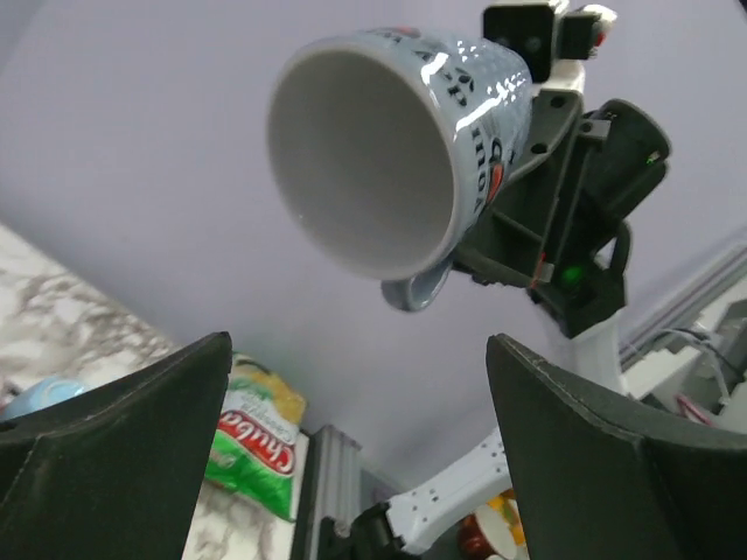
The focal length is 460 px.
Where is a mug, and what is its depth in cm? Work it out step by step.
Position in the image: (375, 156)
Opposite edges: (320, 246), (449, 34)
Apparent size = √((449 − 320)² + (246 − 34)²) = 248 px
True size ≈ 7.3 cm
Depth = focal length × true size ÷ apparent size = 460 × 7.3 ÷ 248 = 13.5 cm
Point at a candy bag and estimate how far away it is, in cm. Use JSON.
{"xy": [252, 452], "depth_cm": 59.3}
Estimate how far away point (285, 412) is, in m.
0.695
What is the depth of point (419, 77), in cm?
10.3
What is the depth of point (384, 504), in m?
0.595
